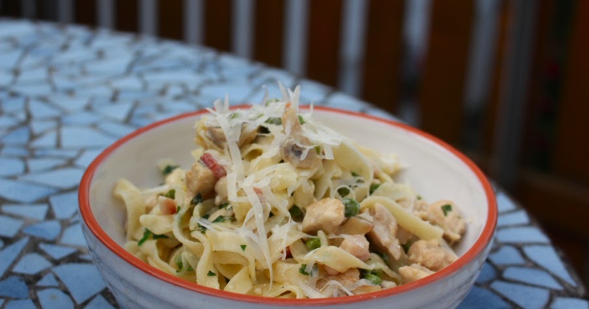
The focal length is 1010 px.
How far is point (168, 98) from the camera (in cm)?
70.4
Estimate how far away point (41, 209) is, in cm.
53.8
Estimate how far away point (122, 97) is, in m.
0.70
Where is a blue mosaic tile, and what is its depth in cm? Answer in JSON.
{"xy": [57, 177], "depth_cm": 57.4}
